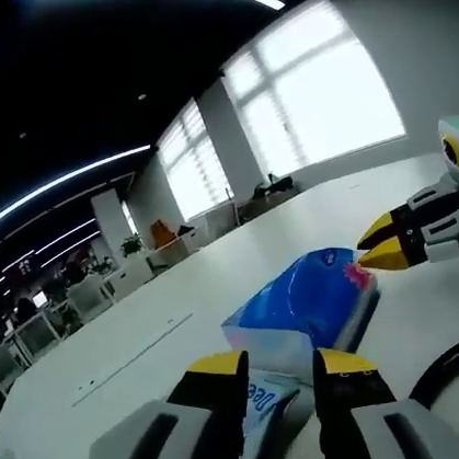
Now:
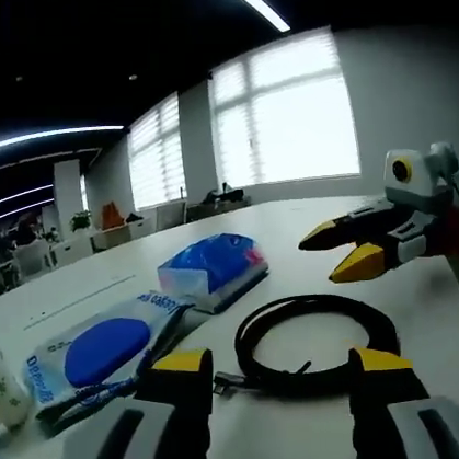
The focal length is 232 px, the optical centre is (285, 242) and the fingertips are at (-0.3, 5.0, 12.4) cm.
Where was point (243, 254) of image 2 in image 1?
[345, 275]
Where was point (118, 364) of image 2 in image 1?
out of view
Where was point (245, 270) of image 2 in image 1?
[356, 300]
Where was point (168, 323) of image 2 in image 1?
[265, 434]
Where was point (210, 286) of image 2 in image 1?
[316, 344]
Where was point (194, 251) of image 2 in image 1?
[275, 295]
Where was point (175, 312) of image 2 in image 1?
[273, 413]
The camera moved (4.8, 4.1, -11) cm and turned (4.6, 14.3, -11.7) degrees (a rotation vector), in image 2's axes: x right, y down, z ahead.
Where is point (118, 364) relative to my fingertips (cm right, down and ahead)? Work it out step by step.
Match in image 1: out of view, so can't triangulate
Depth by eye: about 14.9 cm
Right of the camera: about -15.3 cm
Down from the camera: about 11.2 cm
Offset = (right, down, depth) - fingertips = (-15.3, 11.2, 14.9) - (-0.3, 5.0, 12.4) = (-15.0, 6.2, 2.5) cm
Would closing now pinch that exact spot? no
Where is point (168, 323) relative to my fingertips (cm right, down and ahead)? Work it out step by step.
Match in image 1: (265, 434)
Lens distortion: too large to triangulate
Depth by eye: about 20.2 cm
Right of the camera: about -11.8 cm
Down from the camera: about 8.2 cm
Offset = (right, down, depth) - fingertips = (-11.8, 8.2, 20.2) - (-0.3, 5.0, 12.4) = (-11.5, 3.2, 7.8) cm
Would closing now pinch that exact spot? no
